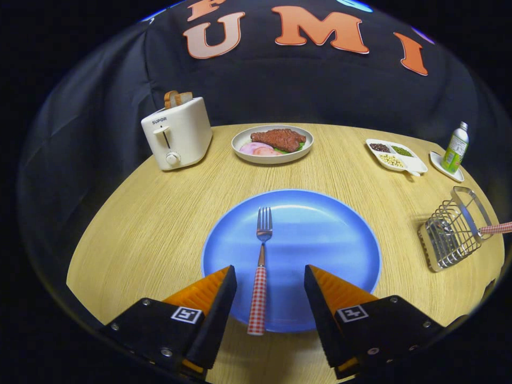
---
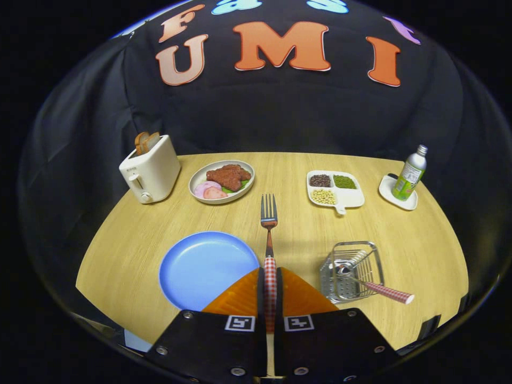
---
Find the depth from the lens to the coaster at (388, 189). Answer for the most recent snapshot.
~401 millimetres
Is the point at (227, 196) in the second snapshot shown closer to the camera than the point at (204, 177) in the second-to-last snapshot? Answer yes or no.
no
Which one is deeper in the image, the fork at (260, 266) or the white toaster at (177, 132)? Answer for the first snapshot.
the white toaster
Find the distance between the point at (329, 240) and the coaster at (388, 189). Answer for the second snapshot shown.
~283 millimetres
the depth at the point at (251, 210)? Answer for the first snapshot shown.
~241 millimetres
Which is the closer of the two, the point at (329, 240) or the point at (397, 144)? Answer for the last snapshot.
the point at (329, 240)
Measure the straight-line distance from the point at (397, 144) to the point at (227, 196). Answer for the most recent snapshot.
~736 millimetres
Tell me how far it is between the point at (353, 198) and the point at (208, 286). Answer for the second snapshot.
~396 millimetres
